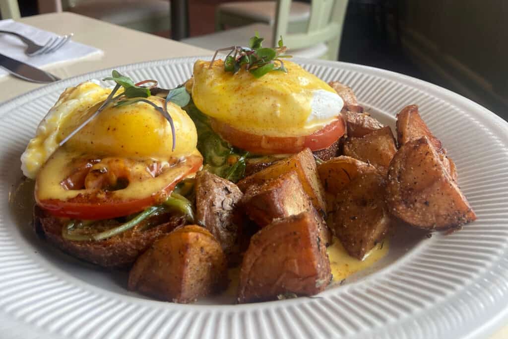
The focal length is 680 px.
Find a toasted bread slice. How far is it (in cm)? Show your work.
Pixel: (105, 248)
Opposite edges: (35, 230), (183, 223)
Size in the image = √((183 − 35)² + (230 − 223)²) = 148 px
Physical size ≈ 6.5 cm
Depth = focal length × physical size ÷ size in the image = 680 × 6.5 ÷ 148 = 29.9 cm
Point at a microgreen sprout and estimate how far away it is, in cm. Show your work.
Pixel: (254, 57)
Opposite edges: (212, 58), (290, 56)
Size in the image = √((290 − 212)² + (58 − 56)²) = 78 px
Physical size ≈ 4.1 cm
Depth = focal length × physical size ÷ size in the image = 680 × 4.1 ÷ 78 = 35.7 cm
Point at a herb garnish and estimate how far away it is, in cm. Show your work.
Pixel: (134, 97)
Opposite edges: (58, 144), (189, 95)
Size in the image = √((189 − 58)² + (144 − 95)²) = 140 px
Physical size ≈ 6.8 cm
Depth = focal length × physical size ÷ size in the image = 680 × 6.8 ÷ 140 = 33.0 cm
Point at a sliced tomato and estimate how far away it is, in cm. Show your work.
Pixel: (114, 197)
Opposite edges: (38, 205), (199, 167)
Size in the image = √((199 − 38)² + (205 − 167)²) = 165 px
Physical size ≈ 7.4 cm
Depth = focal length × physical size ÷ size in the image = 680 × 7.4 ÷ 165 = 30.5 cm
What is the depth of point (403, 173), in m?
0.30
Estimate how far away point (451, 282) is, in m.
0.27
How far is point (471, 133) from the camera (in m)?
0.37
